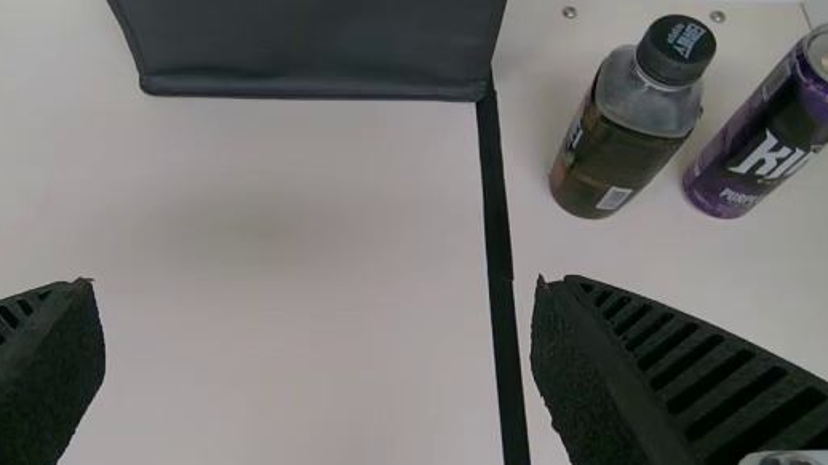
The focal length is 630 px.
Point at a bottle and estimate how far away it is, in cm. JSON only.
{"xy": [628, 119], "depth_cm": 38.7}
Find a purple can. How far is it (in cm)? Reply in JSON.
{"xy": [782, 130], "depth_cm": 39.9}
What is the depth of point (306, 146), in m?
0.521
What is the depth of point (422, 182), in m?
0.508
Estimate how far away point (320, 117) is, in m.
0.534
